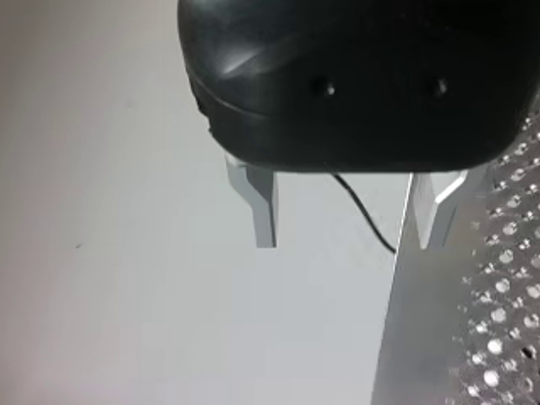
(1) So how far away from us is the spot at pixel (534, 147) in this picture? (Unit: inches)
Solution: 14.0 inches
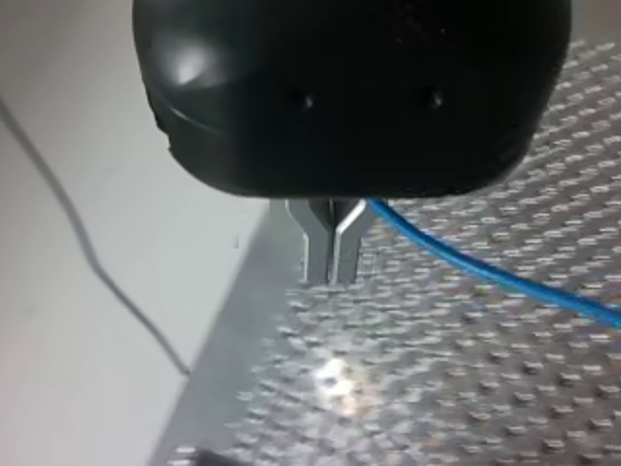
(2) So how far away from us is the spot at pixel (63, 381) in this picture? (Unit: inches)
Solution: 18.9 inches
